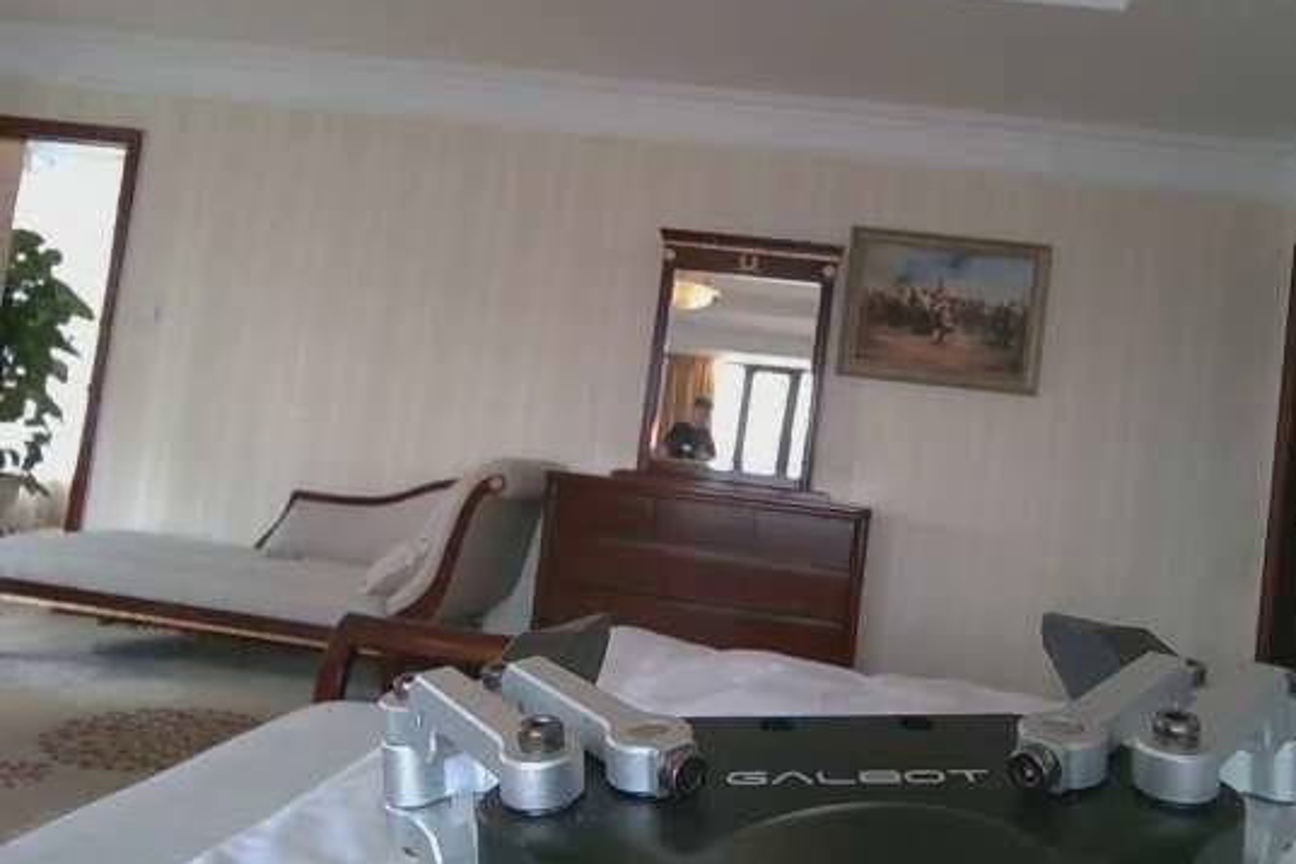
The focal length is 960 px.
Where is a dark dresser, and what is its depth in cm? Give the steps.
Position in the image: (727, 565)
Edges: (544, 542), (860, 582)
Span in the image = sqrt((860 - 544)^2 + (582 - 542)^2) = 319 px
Actual span: about 110.5 cm
Depth = focal length * actual span / span in the image = 960 * 110.5 / 319 = 332.5 cm
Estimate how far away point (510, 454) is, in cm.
380.3
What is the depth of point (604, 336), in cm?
381.3
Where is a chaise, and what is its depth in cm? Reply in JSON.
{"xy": [430, 553], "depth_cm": 311.4}
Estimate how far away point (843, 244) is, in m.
3.78
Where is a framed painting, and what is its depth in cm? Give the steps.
Position in the image: (947, 312)
Edges: (846, 301), (1043, 320)
Span in the image = sqrt((1043 - 846)^2 + (320 - 301)^2) = 198 px
Actual span: about 77.2 cm
Depth = focal length * actual span / span in the image = 960 * 77.2 / 198 = 374.3 cm
